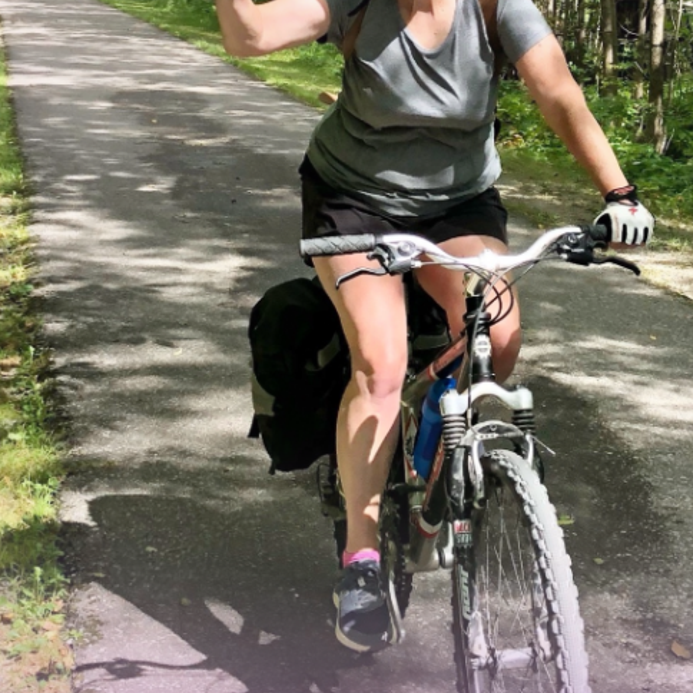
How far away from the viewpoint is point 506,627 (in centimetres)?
326

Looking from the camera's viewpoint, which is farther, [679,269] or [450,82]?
[679,269]

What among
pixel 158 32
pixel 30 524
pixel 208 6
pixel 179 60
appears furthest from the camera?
pixel 208 6

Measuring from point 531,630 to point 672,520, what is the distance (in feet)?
6.91

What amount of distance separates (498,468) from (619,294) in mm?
5495

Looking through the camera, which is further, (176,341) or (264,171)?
(264,171)

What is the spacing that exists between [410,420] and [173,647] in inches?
39.0

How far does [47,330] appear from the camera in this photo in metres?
7.47

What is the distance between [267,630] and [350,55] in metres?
1.74

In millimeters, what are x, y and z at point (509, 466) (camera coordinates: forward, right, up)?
(3243, 379, -278)

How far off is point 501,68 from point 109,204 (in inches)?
288

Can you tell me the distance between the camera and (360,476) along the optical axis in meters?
3.79

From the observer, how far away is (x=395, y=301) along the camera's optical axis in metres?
3.71

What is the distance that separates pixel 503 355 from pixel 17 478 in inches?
93.6

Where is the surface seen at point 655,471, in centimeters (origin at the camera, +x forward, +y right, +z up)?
(558, 124, -50)

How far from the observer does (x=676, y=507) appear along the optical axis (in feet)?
17.1

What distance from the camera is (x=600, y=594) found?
14.7 ft

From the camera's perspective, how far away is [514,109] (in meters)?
17.7

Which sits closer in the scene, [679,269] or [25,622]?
[25,622]

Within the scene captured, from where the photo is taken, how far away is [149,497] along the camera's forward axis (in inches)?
208

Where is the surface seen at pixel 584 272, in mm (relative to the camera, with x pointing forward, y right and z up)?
(9269, 1594, 493)

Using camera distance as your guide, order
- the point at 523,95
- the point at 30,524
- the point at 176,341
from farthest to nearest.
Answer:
the point at 523,95 → the point at 176,341 → the point at 30,524

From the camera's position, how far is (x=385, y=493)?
3.91 metres
